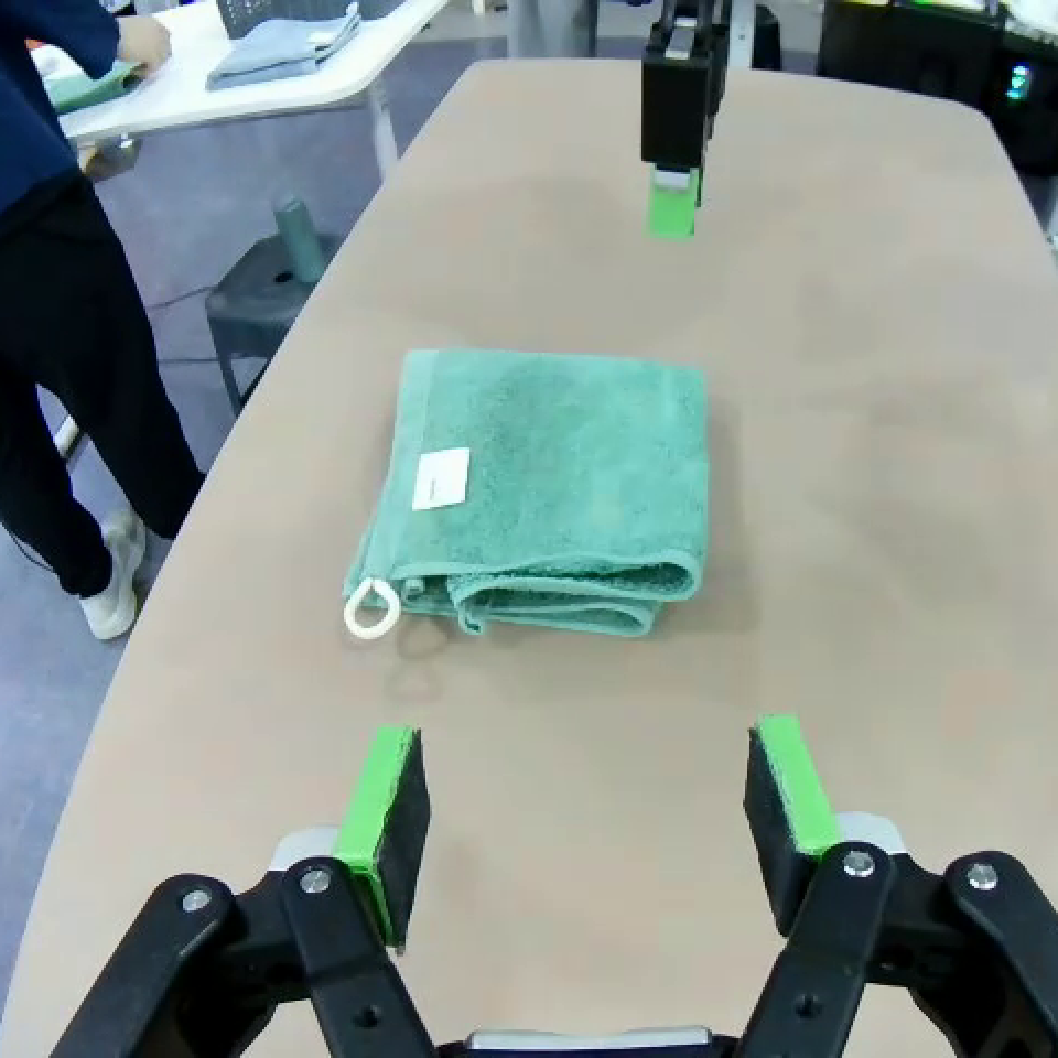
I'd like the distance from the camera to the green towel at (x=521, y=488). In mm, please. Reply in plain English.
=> Approximately 412 millimetres.
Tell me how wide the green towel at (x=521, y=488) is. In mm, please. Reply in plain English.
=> Approximately 173 millimetres.
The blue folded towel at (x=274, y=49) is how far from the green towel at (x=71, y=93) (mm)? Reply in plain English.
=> Close to 393 millimetres.
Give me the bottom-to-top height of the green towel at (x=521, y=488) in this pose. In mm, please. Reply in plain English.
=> It stands 42 millimetres high.
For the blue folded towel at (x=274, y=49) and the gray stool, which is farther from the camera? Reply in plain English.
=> Probably the gray stool.
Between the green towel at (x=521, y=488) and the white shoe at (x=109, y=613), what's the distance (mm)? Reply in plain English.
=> Best guess: 1327 millimetres.
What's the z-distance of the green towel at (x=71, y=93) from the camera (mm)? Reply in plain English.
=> Around 944 millimetres.
